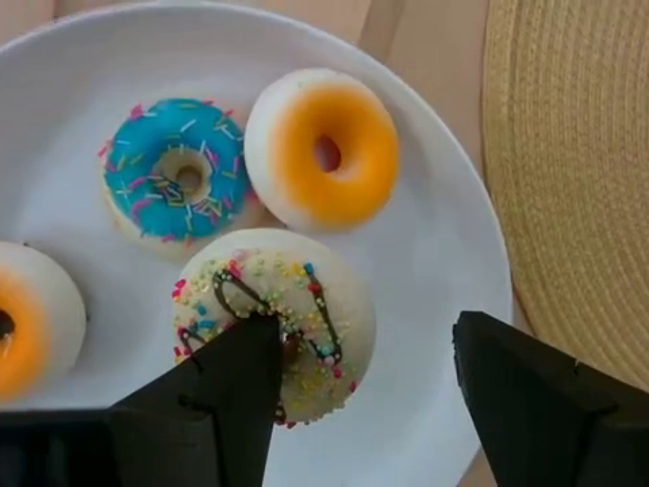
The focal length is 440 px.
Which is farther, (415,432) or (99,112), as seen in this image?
(415,432)

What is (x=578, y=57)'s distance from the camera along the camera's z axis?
0.522ft

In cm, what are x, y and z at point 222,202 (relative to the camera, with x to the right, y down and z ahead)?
(-3.0, -1.2, 13.0)

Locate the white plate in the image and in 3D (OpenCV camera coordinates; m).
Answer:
[440,244], at (0.041, 0.000, 0.155)

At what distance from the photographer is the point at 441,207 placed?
0.493 feet

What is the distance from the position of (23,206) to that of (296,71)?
94mm

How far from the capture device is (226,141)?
0.129m

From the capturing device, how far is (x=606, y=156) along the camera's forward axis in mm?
165

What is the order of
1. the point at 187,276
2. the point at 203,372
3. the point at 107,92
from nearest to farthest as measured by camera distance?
the point at 203,372 < the point at 187,276 < the point at 107,92

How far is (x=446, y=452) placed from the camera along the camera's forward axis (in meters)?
0.156

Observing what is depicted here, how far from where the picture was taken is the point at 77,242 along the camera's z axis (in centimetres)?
14.3

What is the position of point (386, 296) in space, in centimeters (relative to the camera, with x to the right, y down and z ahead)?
(2.2, 1.9, 15.8)

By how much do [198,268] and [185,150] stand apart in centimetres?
4.8

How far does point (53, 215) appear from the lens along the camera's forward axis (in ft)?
0.460

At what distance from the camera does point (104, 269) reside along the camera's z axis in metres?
0.145

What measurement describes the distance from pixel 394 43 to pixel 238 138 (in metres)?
0.066

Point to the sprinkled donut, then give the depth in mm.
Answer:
[283,318], 93 mm

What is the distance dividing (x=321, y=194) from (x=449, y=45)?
0.078 metres

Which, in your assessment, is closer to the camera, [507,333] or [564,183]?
[507,333]
